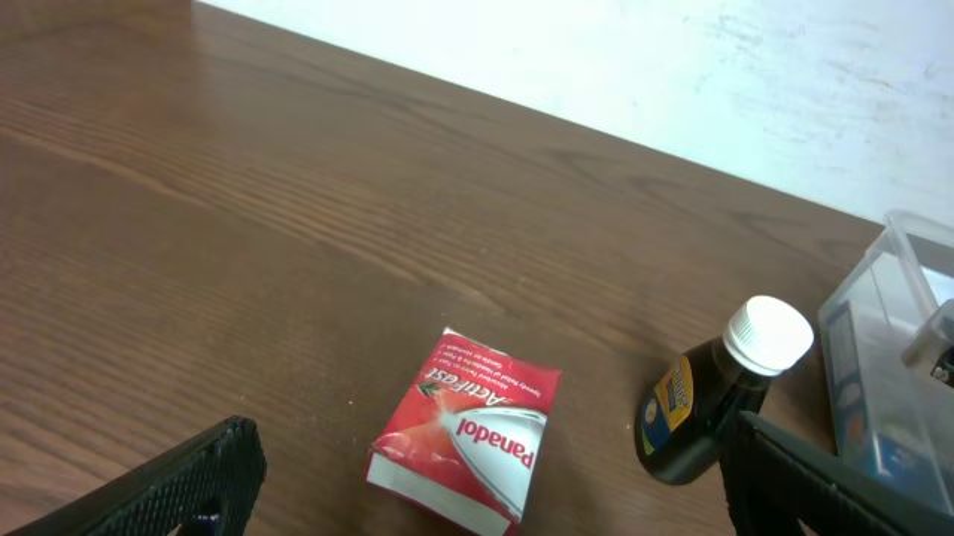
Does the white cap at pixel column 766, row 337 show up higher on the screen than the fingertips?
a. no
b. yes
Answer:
b.
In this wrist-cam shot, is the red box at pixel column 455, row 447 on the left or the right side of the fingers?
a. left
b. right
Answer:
a.
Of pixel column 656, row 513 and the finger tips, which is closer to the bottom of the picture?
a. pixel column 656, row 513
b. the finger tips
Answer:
a.
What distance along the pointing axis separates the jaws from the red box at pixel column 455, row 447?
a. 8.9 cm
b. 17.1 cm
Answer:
a.
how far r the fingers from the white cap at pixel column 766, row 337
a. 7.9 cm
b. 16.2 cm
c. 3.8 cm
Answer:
b.
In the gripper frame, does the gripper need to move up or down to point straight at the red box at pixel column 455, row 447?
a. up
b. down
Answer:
b.
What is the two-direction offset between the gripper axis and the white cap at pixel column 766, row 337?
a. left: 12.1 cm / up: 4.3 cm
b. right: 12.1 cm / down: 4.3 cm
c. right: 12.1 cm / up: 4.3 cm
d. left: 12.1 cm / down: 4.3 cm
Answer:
b.
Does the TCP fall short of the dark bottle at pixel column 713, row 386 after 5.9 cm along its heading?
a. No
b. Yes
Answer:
b.
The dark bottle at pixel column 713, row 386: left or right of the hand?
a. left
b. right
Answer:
b.
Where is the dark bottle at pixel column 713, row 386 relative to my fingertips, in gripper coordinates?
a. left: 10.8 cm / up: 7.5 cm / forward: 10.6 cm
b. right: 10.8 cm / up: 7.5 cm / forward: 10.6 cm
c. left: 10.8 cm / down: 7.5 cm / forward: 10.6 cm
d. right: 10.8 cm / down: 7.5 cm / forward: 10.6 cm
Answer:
d.
